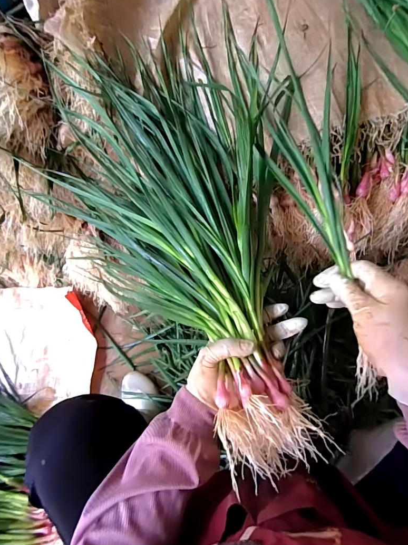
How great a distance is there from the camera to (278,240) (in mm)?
482

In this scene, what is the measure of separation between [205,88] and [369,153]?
264 mm

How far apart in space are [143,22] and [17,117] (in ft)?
0.824

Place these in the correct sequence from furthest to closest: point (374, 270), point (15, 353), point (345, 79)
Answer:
1. point (15, 353)
2. point (345, 79)
3. point (374, 270)

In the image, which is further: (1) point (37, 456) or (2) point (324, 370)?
(2) point (324, 370)

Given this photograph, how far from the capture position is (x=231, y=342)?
1.125 feet

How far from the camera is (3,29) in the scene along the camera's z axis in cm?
49.2

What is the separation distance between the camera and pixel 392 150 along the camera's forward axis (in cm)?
45.8

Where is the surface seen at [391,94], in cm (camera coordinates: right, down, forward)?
(27.3, -25.7, 44.9)

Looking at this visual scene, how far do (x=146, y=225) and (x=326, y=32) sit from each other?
39.0 cm

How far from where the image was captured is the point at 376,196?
0.466 m

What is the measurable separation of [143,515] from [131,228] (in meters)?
0.338

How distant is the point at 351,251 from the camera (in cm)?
41.9

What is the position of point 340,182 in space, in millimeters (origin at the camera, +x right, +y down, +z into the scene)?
(188, -123, 428)

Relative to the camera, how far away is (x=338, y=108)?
1.433ft

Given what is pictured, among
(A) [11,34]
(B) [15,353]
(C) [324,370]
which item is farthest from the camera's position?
(B) [15,353]

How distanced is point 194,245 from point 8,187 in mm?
399

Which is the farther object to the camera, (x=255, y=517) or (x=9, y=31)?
(x=9, y=31)

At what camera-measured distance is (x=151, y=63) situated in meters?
0.494

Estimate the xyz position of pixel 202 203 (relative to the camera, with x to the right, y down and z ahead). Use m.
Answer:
(-0.001, -0.092, 0.425)

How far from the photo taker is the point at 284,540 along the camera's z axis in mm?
248

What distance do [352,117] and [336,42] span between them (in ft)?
0.404

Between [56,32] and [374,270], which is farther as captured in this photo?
[56,32]
